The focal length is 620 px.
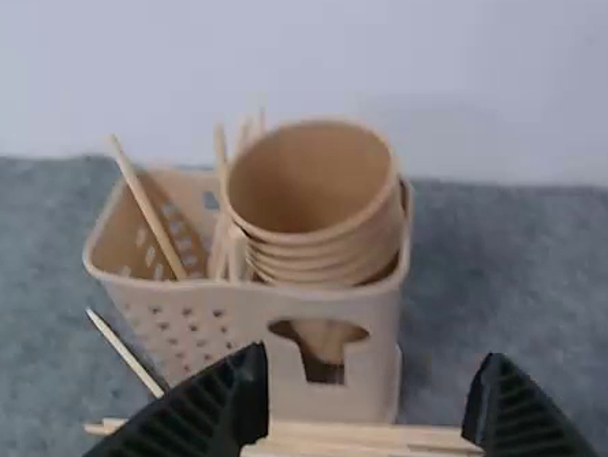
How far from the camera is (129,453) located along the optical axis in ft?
0.299

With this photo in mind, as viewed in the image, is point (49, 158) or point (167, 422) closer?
point (167, 422)

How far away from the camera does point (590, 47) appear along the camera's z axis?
418 millimetres

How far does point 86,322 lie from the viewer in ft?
1.488

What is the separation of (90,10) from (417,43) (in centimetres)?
24.1

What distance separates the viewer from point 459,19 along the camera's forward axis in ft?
1.379

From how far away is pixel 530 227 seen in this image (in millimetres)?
448

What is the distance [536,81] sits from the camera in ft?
1.459

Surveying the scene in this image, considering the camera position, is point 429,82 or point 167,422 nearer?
point 167,422

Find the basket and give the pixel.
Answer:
(193, 312)

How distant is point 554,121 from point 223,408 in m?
0.428

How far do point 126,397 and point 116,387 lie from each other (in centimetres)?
1.1

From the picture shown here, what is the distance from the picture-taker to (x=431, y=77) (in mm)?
457

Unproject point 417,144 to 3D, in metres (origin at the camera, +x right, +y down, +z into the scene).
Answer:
(0.092, -0.068, 0.507)

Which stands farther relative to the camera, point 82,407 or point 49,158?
point 49,158

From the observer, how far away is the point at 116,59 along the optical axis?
0.493 metres

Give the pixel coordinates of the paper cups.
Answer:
[313, 197]

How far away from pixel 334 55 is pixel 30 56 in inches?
9.76

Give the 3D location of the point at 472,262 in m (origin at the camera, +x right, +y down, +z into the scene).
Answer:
(0.118, 0.024, 0.437)
